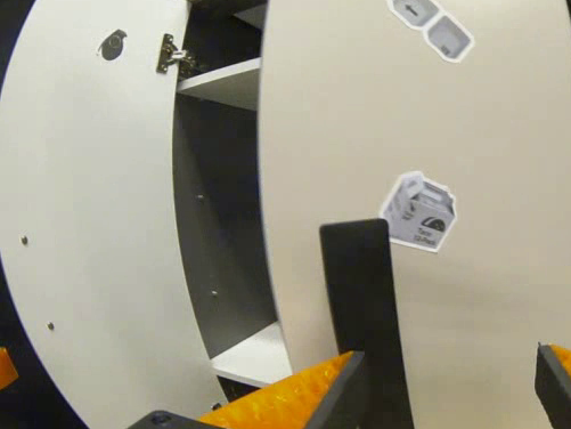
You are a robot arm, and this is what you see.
how far away is the spot at pixel 500,341 from the camera in this shot ~24.6 cm
Estimate how far the spot at pixel 231,397 lies from the spot at pixel 156,119 in the physical scene. ~46.6 cm
How far off is the spot at pixel 546,113 from whoever took this picture? ~22.0 cm
quick q: the spot at pixel 156,119 under 22 cm from the cam? Yes or no? no
Quick one: the spot at pixel 521,99 nearer the lens than the spot at pixel 231,397? Yes or no? yes
Which has the lower depth value, the spot at pixel 214,59 or the spot at pixel 504,116? the spot at pixel 504,116
how far is it the spot at pixel 214,59 to the spot at pixel 546,113 ~50.5 cm
